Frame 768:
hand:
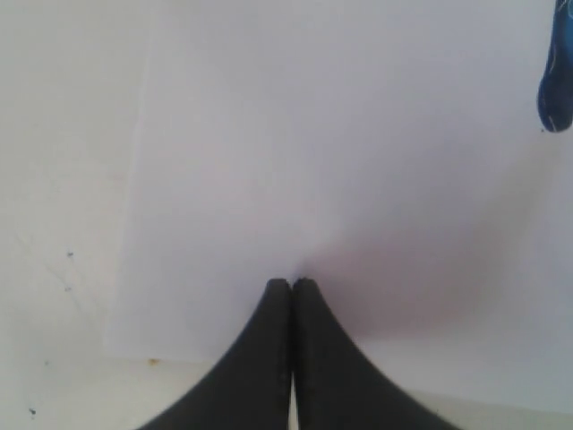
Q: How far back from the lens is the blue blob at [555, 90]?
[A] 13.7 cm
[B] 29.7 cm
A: A
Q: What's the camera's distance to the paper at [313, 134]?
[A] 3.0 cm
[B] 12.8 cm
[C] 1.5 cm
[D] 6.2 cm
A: B
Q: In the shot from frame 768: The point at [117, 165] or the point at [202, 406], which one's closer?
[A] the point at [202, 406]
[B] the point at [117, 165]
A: A
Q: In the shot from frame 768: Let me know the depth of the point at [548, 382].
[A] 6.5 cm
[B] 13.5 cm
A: B
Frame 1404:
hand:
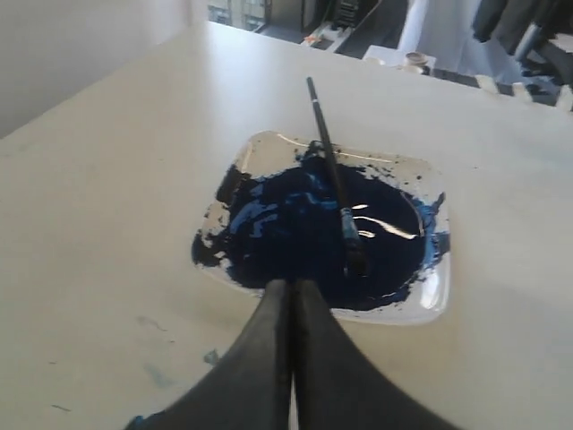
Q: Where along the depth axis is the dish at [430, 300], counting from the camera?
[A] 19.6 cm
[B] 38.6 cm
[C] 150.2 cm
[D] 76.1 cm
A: B
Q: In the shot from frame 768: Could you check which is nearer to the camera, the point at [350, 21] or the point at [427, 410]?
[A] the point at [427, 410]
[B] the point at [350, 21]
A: A
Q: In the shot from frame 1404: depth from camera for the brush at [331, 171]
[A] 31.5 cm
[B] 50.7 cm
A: B
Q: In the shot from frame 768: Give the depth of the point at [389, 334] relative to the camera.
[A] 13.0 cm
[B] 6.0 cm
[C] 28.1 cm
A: A
